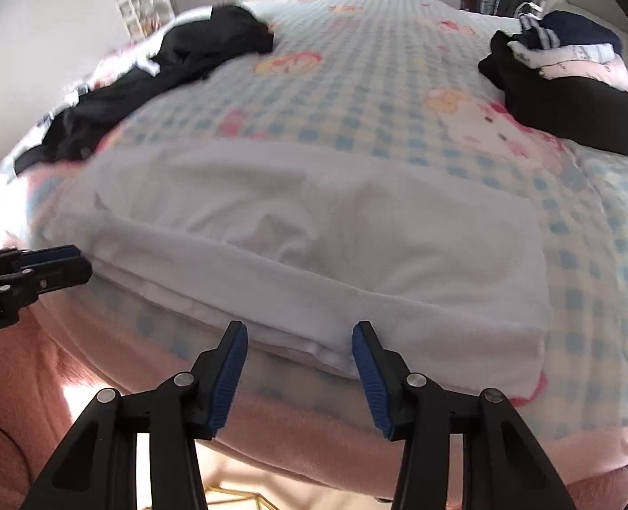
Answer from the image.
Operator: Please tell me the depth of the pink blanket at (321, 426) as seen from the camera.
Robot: Depth: 4.6 inches.
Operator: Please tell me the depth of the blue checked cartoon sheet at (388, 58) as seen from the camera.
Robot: Depth: 12.8 inches.
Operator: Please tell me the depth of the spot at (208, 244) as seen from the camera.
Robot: Depth: 5.4 inches.
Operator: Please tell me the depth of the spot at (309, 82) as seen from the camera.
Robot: Depth: 11.1 inches.
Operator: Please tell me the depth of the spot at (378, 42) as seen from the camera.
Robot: Depth: 14.9 inches.
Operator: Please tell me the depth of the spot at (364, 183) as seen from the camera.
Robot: Depth: 5.5 inches.
